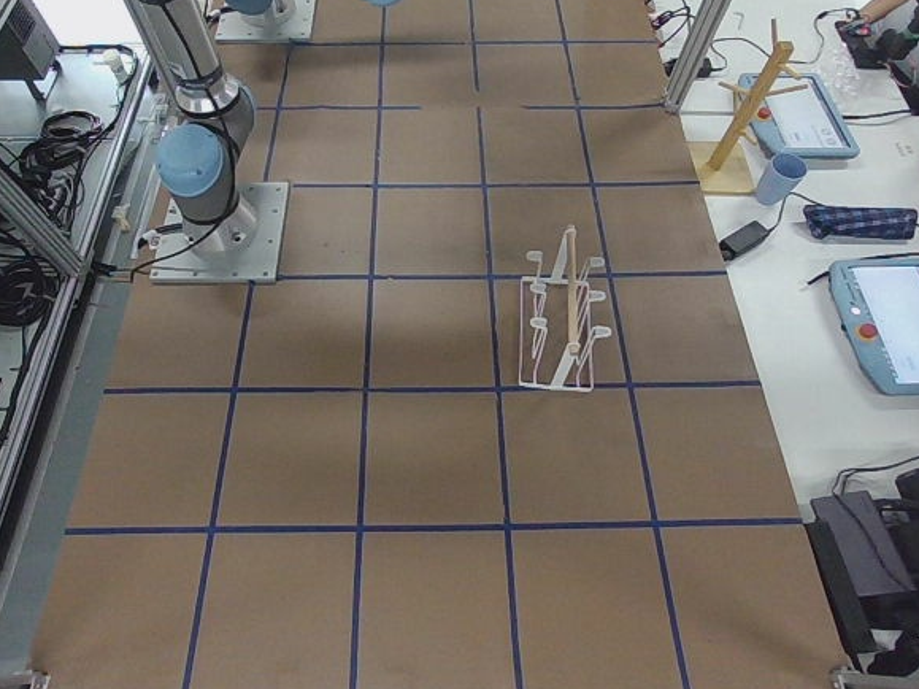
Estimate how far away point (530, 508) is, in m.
0.956
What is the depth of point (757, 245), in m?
1.300
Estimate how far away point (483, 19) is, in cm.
158.8
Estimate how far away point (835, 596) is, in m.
0.889
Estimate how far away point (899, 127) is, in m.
1.484
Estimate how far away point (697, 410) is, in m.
1.034
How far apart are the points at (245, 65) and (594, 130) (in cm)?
88.5
